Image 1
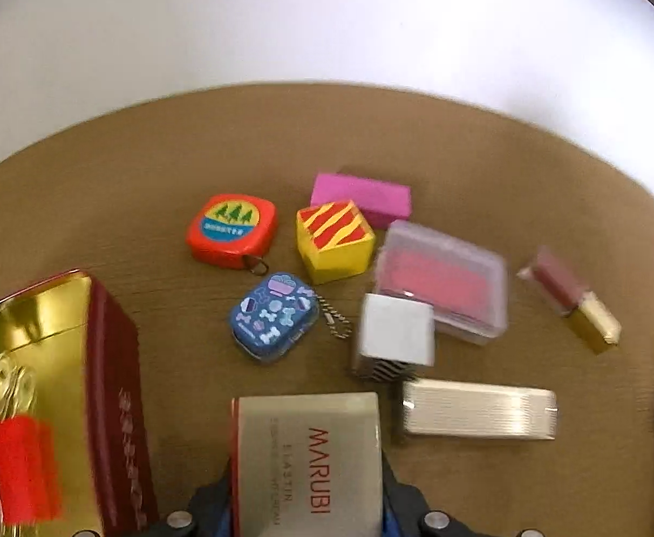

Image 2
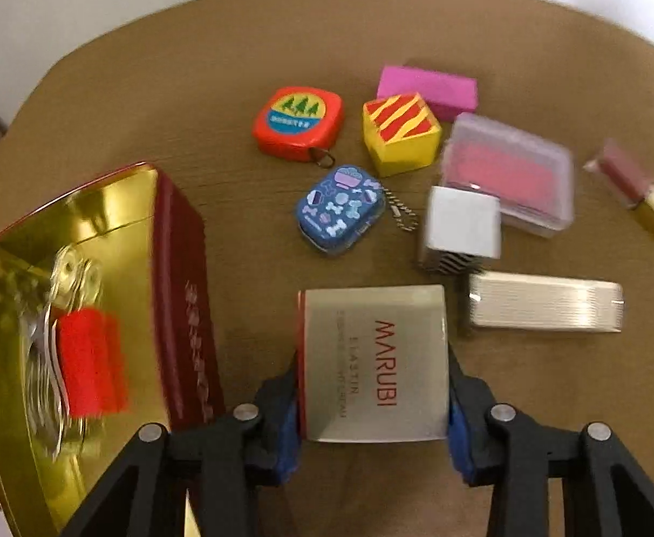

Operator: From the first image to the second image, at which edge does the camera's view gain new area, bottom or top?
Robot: bottom
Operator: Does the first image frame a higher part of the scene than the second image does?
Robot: yes
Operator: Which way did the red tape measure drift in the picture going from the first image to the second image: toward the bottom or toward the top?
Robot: toward the top
